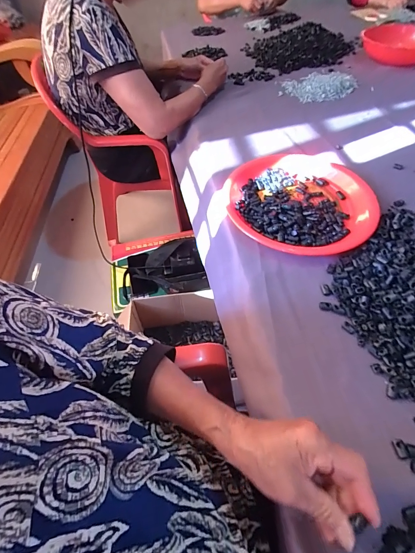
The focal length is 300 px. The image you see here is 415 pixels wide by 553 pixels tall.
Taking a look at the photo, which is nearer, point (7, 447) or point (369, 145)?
point (7, 447)

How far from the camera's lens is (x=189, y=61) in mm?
906

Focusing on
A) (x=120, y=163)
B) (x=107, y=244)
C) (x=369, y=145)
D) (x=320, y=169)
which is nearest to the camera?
(x=320, y=169)

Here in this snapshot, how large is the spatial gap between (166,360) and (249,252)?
21.7 centimetres

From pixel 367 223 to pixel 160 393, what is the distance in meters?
0.417

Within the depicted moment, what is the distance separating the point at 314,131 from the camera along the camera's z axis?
2.327 ft

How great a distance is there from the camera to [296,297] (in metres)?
0.453

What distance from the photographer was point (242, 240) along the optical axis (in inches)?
19.89

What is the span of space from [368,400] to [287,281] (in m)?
0.167

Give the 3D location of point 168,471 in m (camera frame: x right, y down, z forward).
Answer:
(-0.038, 0.171, 0.303)

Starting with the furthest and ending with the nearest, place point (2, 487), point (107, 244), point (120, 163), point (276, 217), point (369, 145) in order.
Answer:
1. point (107, 244)
2. point (120, 163)
3. point (369, 145)
4. point (276, 217)
5. point (2, 487)

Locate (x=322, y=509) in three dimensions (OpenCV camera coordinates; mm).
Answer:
(89, 181, 286)

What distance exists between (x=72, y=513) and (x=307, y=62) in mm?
1221

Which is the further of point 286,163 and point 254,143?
point 254,143

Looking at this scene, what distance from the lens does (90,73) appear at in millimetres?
630

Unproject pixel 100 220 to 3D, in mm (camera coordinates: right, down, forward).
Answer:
(-432, -233, 1136)

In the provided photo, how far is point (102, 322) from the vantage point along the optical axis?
37.0 centimetres

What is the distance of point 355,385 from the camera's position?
1.272 ft

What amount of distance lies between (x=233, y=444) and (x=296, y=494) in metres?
0.058

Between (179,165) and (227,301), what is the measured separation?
0.458 metres

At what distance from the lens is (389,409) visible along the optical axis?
1.236ft

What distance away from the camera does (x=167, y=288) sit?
952 mm

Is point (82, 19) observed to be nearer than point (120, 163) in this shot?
Yes
